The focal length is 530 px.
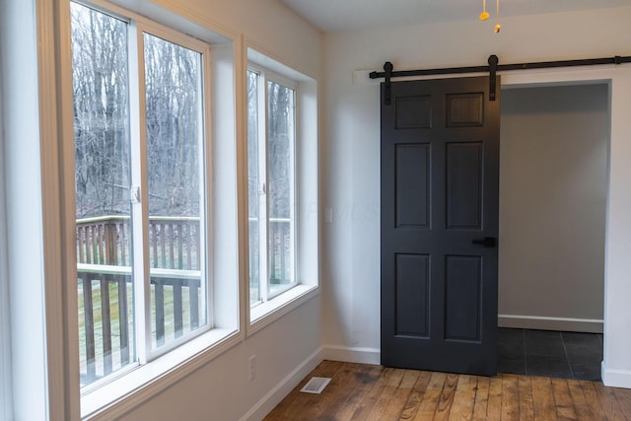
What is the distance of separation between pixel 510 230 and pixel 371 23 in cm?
240

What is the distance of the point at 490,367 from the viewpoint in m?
3.77

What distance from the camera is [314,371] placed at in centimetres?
395

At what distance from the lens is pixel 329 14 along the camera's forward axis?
3611 millimetres

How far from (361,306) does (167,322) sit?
6.43ft

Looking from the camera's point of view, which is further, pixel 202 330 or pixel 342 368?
pixel 342 368

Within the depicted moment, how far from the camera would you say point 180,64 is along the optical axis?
260cm

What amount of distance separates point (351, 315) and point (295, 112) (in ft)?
5.36

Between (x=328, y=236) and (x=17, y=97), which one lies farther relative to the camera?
(x=328, y=236)

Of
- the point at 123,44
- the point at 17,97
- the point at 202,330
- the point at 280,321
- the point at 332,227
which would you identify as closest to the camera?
the point at 17,97

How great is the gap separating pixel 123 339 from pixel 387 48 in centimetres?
284

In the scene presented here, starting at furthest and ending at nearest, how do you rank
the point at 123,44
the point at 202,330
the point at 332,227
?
1. the point at 332,227
2. the point at 202,330
3. the point at 123,44

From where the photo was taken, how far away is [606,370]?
3592mm

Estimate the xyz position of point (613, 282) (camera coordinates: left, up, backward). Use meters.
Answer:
(-2.01, -0.48, -3.55)

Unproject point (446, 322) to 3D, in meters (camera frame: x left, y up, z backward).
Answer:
(-0.95, -0.82, -3.85)

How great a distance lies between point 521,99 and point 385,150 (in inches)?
71.0

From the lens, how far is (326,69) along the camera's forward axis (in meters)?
4.15

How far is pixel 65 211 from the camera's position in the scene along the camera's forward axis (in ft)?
5.51

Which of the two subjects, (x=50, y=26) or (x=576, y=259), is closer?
(x=50, y=26)

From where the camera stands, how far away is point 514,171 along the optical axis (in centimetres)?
495

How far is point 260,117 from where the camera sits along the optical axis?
11.3ft

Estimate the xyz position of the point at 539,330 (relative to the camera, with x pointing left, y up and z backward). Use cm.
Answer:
(-209, -112, -492)

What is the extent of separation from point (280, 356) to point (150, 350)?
1224 mm
